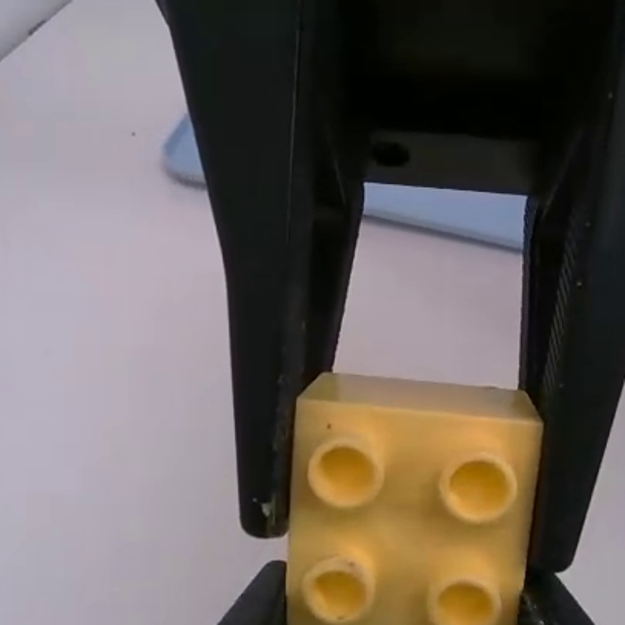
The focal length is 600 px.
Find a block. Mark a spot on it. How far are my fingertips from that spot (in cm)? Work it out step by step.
Where the fingertips would meet: pixel (386, 591), depth ≈ 9.5 cm
Block: pixel (416, 472), depth ≈ 7.5 cm
Ahead = object depth − fingertip depth = 7.5 − 9.5 = -2.0 cm
Right of the fingertips ≈ 0.4 cm
Down from the fingertips ≈ -2.2 cm
Total distance = √(ahead² + right² + down²) = √((-2.0)² + 0.4² + (-2.2)²) = 3.0 cm
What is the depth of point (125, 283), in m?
0.43
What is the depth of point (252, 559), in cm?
32.3
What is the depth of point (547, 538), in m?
0.07
